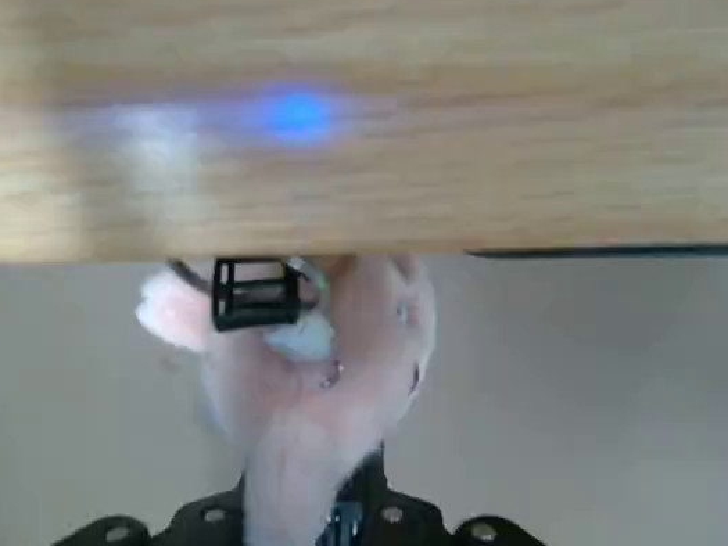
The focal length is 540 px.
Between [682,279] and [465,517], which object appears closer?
[682,279]

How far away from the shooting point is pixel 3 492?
491mm

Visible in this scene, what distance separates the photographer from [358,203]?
2.39 inches

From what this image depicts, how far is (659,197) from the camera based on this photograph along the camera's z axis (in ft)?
0.200

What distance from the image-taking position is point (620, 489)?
1.677 feet

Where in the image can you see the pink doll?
(361,348)

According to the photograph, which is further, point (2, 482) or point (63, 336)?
point (2, 482)

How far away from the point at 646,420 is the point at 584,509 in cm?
11.3

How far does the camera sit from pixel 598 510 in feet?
1.708

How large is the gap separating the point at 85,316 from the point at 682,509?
0.583m

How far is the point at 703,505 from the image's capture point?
1.714 ft

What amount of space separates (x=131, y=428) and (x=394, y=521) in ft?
1.414

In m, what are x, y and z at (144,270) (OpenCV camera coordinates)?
(-0.169, -0.002, 0.410)

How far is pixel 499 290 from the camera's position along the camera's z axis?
1.400 feet

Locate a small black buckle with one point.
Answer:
[257,294]

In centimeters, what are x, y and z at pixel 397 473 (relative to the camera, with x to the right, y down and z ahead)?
(3.1, 18.7, 49.5)

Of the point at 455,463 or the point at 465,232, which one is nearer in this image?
the point at 465,232

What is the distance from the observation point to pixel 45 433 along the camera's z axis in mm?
467

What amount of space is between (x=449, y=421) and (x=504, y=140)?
0.445 metres
